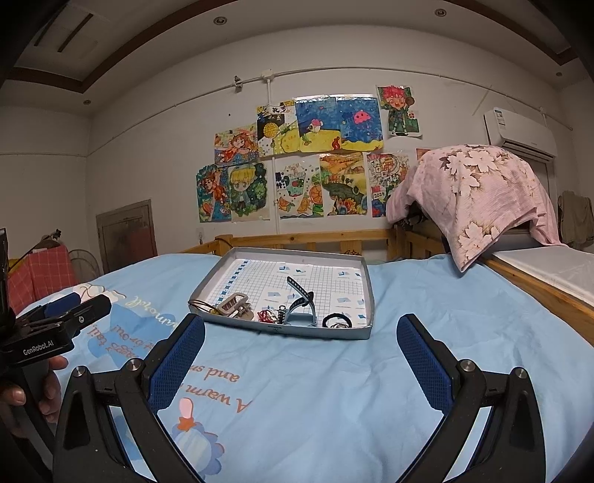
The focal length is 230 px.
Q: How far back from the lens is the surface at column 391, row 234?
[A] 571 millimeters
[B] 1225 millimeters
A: [B] 1225 millimeters
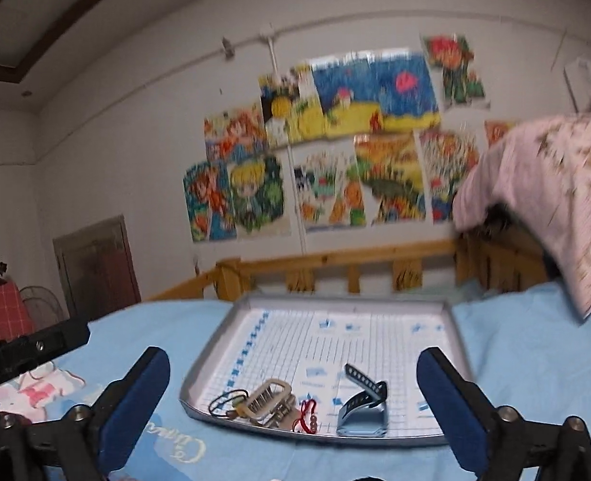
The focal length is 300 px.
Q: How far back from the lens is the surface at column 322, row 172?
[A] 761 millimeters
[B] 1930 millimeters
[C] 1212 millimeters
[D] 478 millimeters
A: [C] 1212 millimeters
